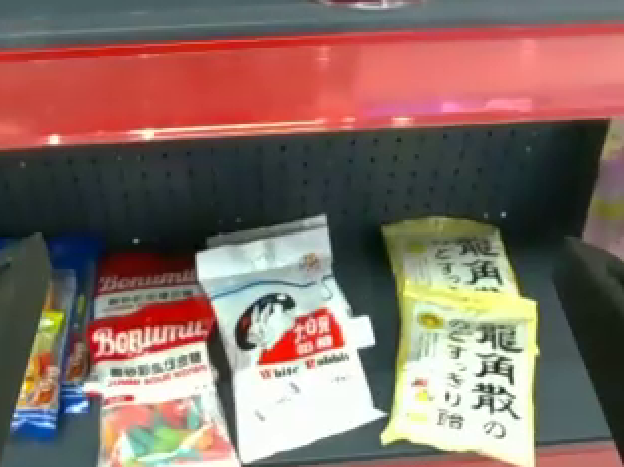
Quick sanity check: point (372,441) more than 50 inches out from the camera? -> no
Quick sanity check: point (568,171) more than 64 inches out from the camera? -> no
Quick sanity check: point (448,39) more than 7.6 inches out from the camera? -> yes
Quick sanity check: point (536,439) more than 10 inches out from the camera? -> yes
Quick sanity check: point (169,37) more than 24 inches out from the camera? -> no
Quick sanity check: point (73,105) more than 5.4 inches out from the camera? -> yes
